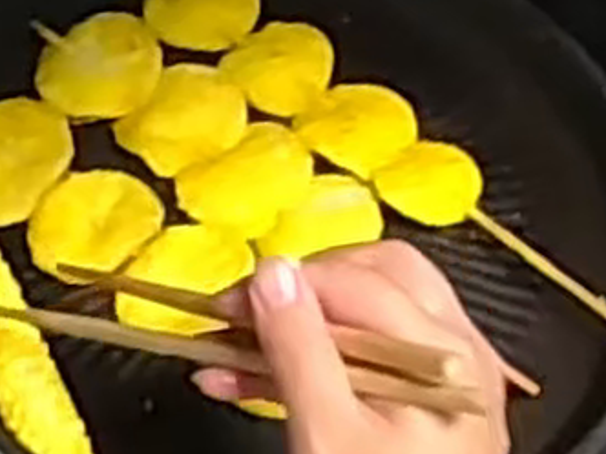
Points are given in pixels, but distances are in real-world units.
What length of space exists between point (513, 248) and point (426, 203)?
43 millimetres

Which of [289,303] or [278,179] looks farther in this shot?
[278,179]

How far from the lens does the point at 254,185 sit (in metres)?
0.620

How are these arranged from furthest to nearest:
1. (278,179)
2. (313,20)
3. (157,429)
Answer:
(313,20) → (278,179) → (157,429)

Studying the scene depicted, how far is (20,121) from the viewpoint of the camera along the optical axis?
0.628 meters

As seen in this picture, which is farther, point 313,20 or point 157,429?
point 313,20

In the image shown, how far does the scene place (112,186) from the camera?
61.3 cm

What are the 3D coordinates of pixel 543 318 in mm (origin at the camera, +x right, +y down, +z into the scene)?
(103, 39, 614)

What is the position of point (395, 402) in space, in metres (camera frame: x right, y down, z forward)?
(0.026, 0.050, 0.400)

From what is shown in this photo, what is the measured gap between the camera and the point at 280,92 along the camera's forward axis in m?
0.651

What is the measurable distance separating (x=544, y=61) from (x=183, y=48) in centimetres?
17.0

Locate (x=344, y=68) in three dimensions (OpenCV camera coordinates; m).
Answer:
(0.020, -0.077, 0.685)

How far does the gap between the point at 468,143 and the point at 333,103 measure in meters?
0.066

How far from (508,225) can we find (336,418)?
262 millimetres

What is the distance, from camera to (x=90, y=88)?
0.642m

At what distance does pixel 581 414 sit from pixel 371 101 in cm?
17.4

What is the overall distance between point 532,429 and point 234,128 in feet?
0.608

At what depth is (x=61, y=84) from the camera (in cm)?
64.2

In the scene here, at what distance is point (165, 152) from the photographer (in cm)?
62.5

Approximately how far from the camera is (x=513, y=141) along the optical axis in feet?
2.170

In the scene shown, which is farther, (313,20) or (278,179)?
(313,20)

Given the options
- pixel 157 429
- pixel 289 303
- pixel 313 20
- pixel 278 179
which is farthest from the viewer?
pixel 313 20

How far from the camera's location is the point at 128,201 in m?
0.611
